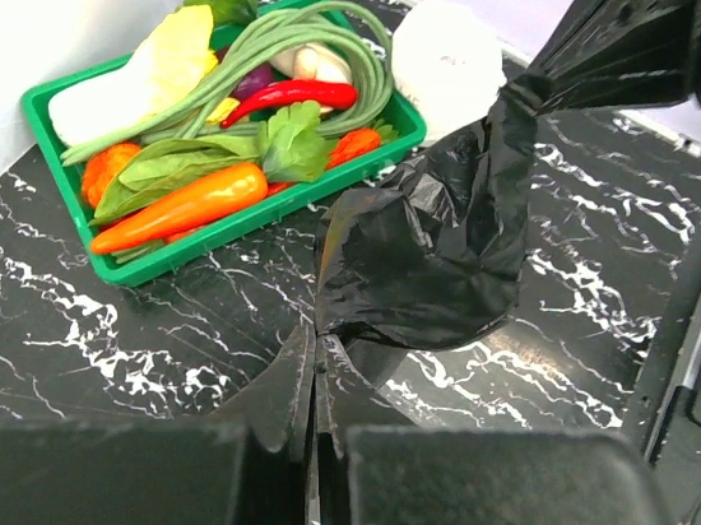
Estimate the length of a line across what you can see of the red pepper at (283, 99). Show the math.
Real span ≈ 13.8 cm
Opposite edges: (236, 107), (354, 88)
Apparent span = sqrt((354 - 236)^2 + (107 - 88)^2) = 120 px
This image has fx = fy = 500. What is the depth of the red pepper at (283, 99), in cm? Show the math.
Depth = focal length * real span / apparent span = 500 * 13.8 / 120 = 57.5 cm
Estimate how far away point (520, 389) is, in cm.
50.8
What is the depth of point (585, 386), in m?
0.51
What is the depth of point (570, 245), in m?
0.57
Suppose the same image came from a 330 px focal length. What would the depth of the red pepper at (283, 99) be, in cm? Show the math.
Depth = focal length * real span / apparent span = 330 * 13.8 / 120 = 38.0 cm
